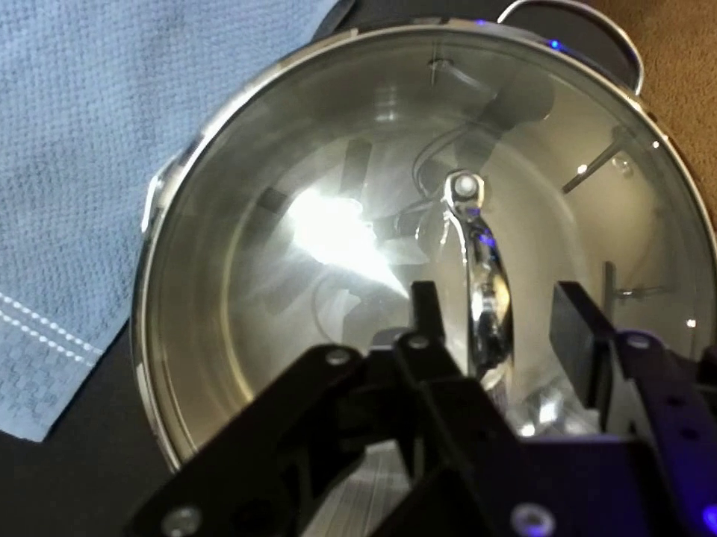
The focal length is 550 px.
Question: Which one is more distant from the lens: point (x=671, y=61) or point (x=674, y=447)? Format: JSON
Answer: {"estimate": "point (x=671, y=61)"}

Question: Which one is more distant from the lens: point (x=566, y=345) or point (x=638, y=400)? Format: JSON
Answer: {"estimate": "point (x=566, y=345)"}

Question: Which one is more distant from the lens: point (x=205, y=67) or point (x=599, y=366)? Format: JSON
Answer: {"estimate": "point (x=205, y=67)"}

